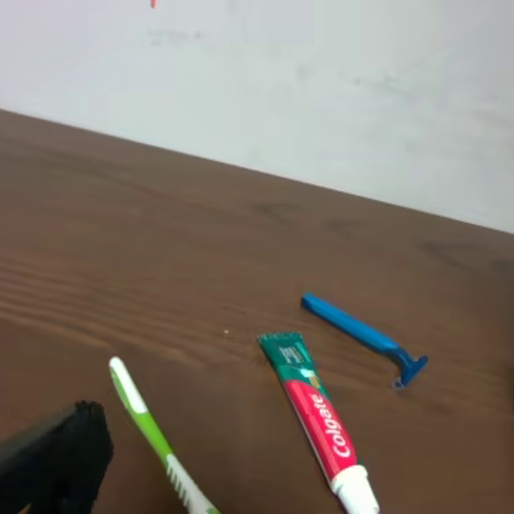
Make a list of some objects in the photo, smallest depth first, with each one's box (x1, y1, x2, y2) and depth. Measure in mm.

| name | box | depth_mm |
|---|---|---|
| green toothbrush | [110, 357, 218, 514] | 232 |
| red toothpaste tube | [258, 333, 380, 514] | 327 |
| blue razor | [301, 294, 428, 388] | 363 |

